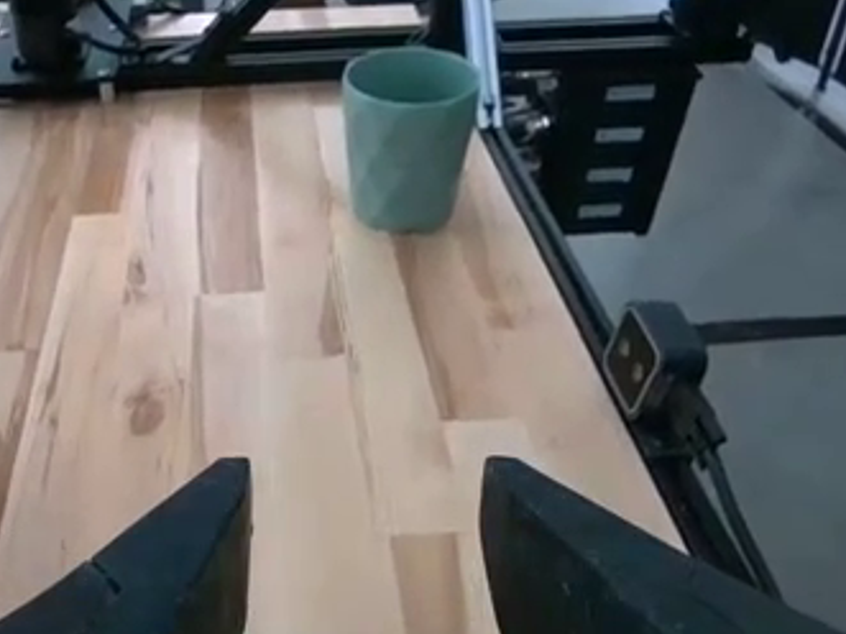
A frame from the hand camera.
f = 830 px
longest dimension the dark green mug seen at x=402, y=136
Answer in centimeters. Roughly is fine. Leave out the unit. 12
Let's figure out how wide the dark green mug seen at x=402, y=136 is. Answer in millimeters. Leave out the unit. 79
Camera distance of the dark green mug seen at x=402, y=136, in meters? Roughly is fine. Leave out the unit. 0.52
